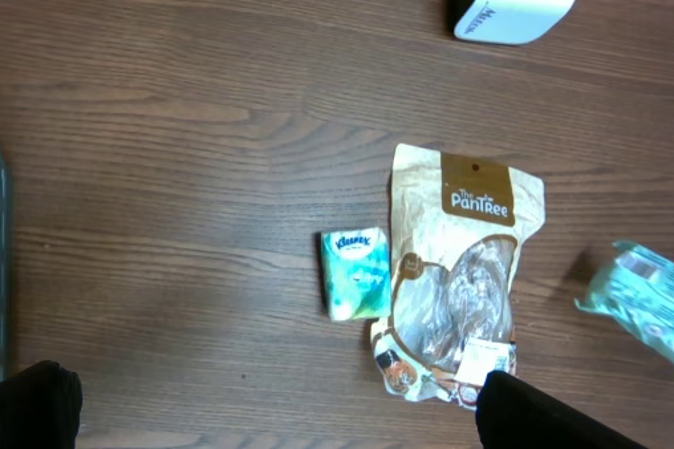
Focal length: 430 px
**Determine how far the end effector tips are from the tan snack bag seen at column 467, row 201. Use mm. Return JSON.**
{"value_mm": 341}

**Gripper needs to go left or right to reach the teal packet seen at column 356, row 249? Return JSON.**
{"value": "right"}

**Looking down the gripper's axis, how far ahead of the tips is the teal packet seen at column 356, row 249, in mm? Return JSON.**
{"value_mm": 248}

